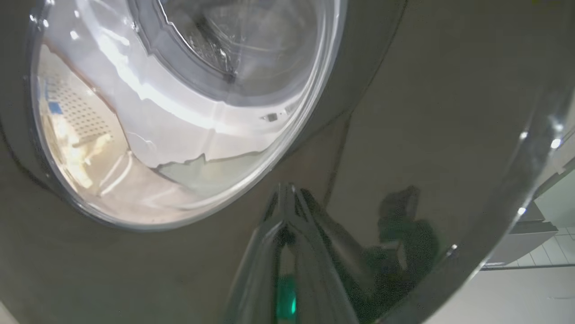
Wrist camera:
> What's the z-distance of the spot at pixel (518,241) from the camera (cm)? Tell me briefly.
Roughly 95.7 cm from the viewpoint.
